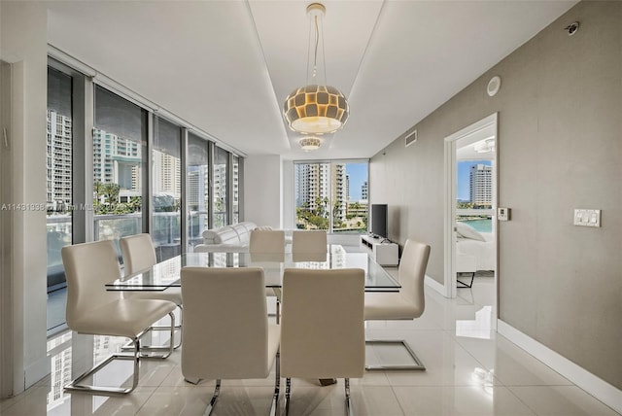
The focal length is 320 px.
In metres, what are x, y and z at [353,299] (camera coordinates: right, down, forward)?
(0.21, 0.45, 1.53)

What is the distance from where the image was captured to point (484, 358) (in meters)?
2.49

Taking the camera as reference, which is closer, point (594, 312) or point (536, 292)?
point (594, 312)

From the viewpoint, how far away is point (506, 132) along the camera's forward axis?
286cm

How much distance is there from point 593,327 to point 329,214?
7372 millimetres

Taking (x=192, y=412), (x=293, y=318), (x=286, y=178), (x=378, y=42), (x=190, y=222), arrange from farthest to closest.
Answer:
1. (x=286, y=178)
2. (x=190, y=222)
3. (x=378, y=42)
4. (x=192, y=412)
5. (x=293, y=318)

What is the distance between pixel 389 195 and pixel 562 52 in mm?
4938

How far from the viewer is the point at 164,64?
2.95 m

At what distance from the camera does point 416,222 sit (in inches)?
205

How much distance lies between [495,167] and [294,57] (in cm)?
216

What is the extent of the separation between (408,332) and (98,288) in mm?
2631

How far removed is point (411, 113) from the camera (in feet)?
15.0

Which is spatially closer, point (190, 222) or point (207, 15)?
point (207, 15)

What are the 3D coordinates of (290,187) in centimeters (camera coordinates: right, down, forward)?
(-62, -62, 929)

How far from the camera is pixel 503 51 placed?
2.71 m

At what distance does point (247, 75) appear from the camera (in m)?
3.22

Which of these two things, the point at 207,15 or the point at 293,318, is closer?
the point at 293,318

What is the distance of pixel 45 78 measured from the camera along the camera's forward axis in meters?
2.23

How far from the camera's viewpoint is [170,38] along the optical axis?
2.48 meters

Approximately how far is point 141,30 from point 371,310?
2684mm

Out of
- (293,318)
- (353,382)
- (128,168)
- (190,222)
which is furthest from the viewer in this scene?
(190,222)

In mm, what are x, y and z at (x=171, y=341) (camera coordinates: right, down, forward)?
(-1134, 1086, 2564)

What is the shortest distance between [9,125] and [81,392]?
1751mm
